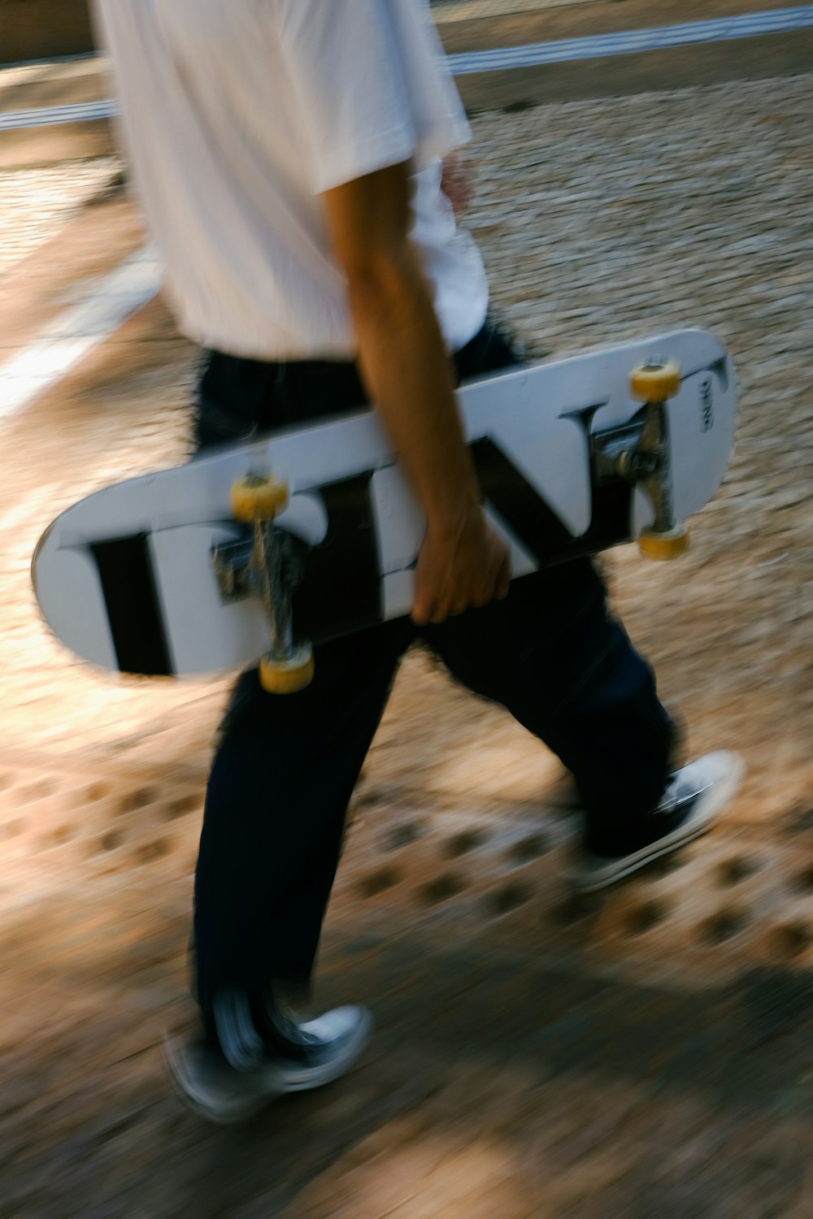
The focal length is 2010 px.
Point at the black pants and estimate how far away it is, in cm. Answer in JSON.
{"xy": [351, 691], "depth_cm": 225.4}
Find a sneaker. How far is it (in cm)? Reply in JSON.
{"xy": [273, 1073], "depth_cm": 236.1}
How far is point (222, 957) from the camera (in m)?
2.258
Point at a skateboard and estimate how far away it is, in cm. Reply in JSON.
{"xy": [363, 516], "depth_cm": 223.7}
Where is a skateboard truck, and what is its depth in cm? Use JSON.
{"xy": [267, 582], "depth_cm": 213.0}
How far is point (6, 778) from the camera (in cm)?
312.0
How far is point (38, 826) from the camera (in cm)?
297.7
